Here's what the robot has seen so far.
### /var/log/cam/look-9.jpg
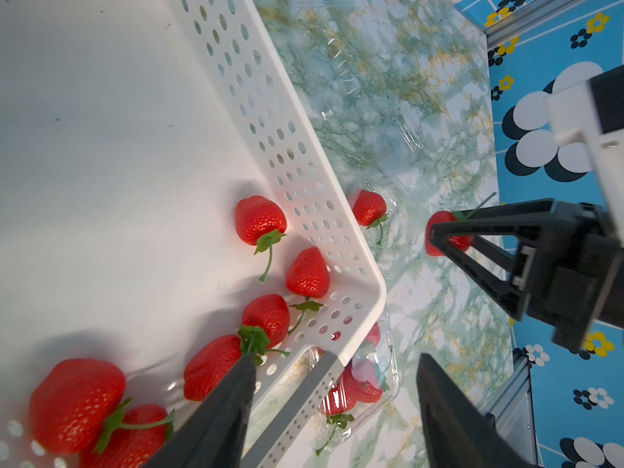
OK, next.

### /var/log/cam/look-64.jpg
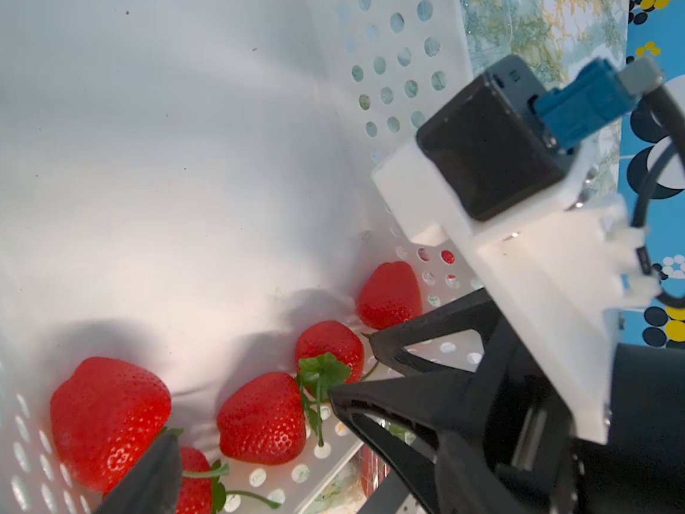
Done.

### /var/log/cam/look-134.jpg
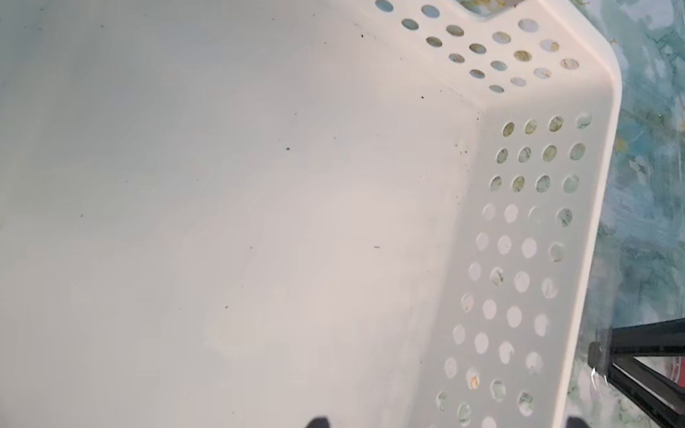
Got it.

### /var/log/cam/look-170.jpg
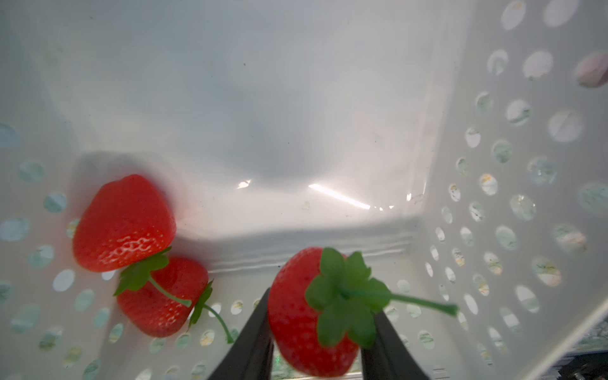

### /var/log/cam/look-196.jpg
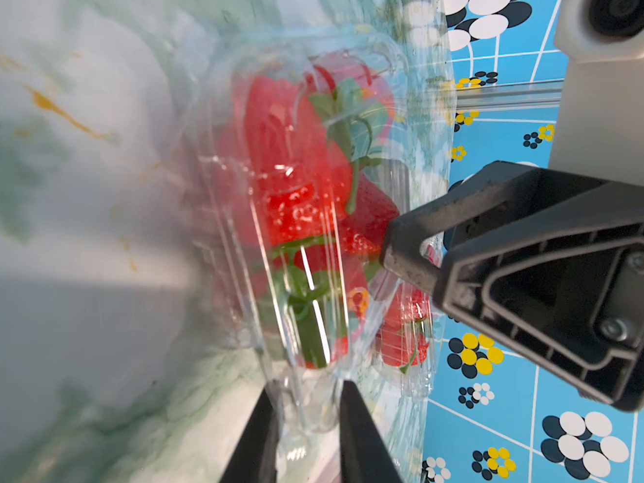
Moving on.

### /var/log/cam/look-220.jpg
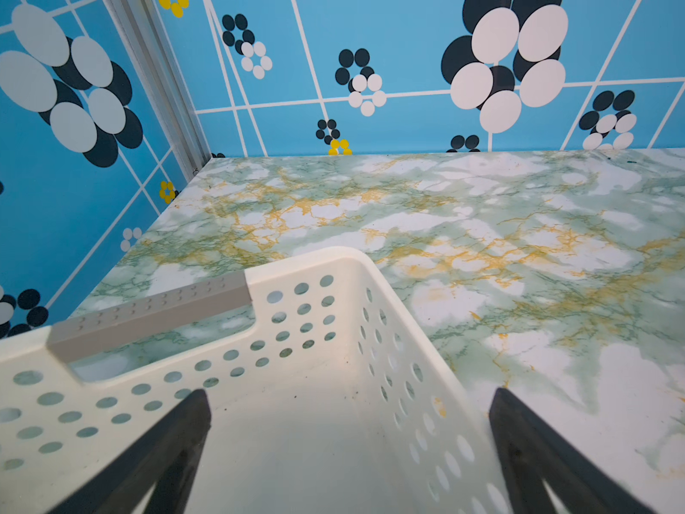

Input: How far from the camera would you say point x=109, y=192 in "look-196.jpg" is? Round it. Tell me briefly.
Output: Roughly 3 inches from the viewpoint.
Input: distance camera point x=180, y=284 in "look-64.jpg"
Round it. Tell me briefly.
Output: Roughly 7 inches.
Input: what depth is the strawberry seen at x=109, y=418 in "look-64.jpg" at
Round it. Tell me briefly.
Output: Estimated at 6 inches.
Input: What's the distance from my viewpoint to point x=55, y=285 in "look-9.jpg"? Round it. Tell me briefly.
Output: 7 inches.
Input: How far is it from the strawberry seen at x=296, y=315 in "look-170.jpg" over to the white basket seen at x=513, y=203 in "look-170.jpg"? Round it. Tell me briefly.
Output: Estimated: 4 inches.
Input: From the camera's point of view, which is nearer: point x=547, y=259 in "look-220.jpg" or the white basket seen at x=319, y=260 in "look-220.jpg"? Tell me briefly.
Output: Going with the white basket seen at x=319, y=260 in "look-220.jpg".
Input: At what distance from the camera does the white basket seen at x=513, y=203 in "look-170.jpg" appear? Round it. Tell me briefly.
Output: The white basket seen at x=513, y=203 in "look-170.jpg" sits about 3 inches away.
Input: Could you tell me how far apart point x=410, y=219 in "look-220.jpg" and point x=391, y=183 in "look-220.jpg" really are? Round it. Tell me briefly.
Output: Best guess: 3 inches.
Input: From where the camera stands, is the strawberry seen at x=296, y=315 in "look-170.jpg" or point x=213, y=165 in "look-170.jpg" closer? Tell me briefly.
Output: The strawberry seen at x=296, y=315 in "look-170.jpg" is nearer.
